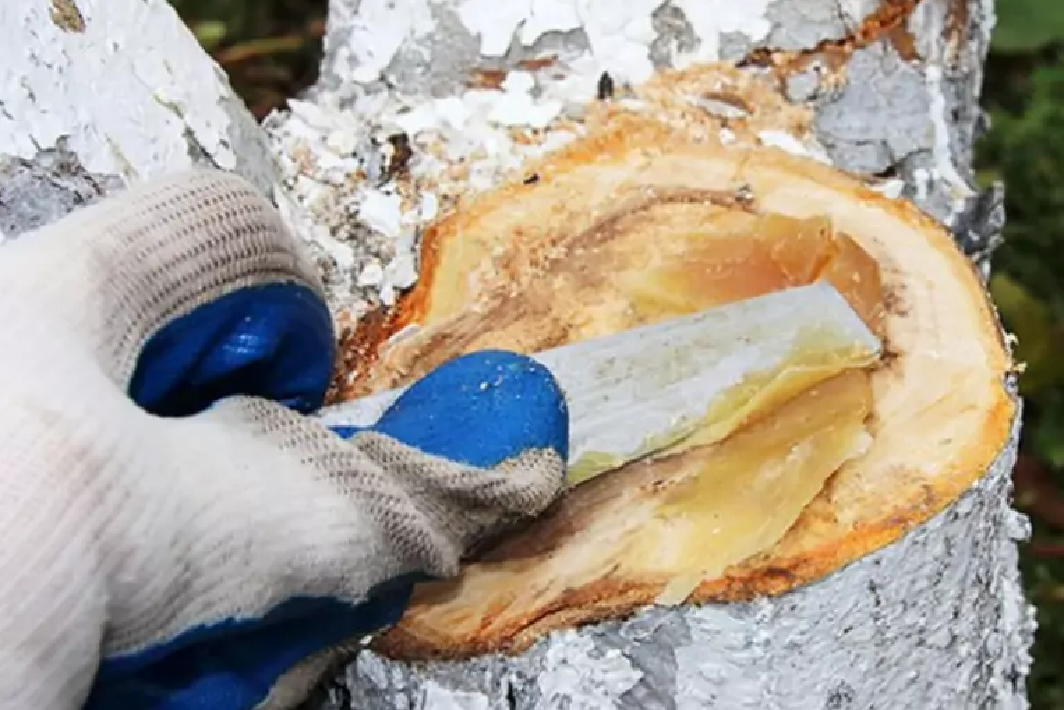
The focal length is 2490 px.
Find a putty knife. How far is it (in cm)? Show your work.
Position in the image: (671, 371)
Endpoints: (324, 421), (865, 327)
Size in the image = √((865 - 324)² + (421 - 327)²) = 549 px
Actual size ≈ 10.8 cm
Depth = focal length × actual size / size in the image = 2490 × 10.8 / 549 = 49.0 cm
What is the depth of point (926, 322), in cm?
51.5
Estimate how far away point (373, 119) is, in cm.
55.5
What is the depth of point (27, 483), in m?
0.401
